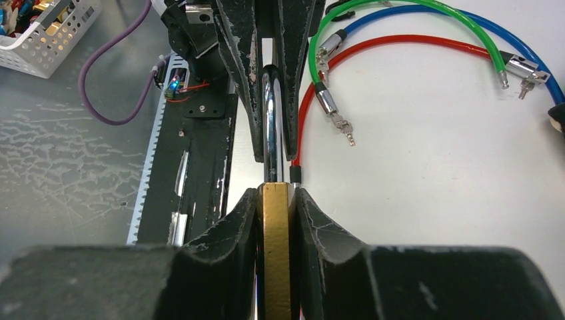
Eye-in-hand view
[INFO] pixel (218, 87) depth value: 0.481 m
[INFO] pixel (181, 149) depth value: 0.445 m
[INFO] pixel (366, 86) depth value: 0.481 m
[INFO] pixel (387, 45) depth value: 0.515 m
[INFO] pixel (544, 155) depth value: 0.416 m
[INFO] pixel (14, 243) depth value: 0.398 m
